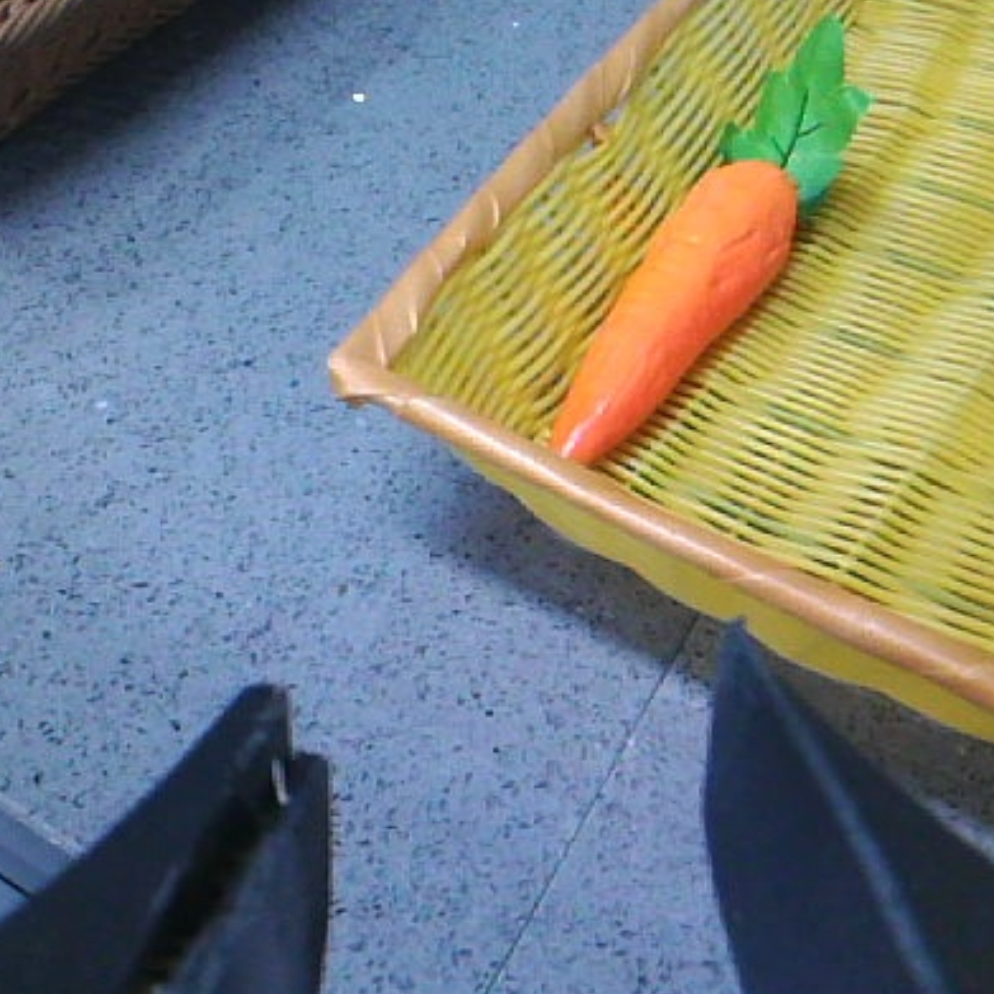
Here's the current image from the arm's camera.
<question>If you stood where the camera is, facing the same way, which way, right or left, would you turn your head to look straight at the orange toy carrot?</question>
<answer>right</answer>
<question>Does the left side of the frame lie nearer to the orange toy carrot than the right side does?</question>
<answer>no</answer>
